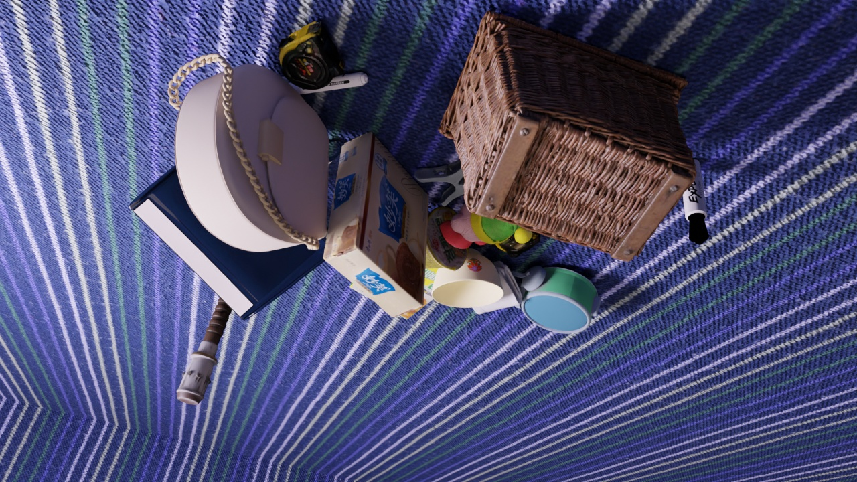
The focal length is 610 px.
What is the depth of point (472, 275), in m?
0.982
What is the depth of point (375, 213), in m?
0.815
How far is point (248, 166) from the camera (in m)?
0.683
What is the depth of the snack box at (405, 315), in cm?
110.9
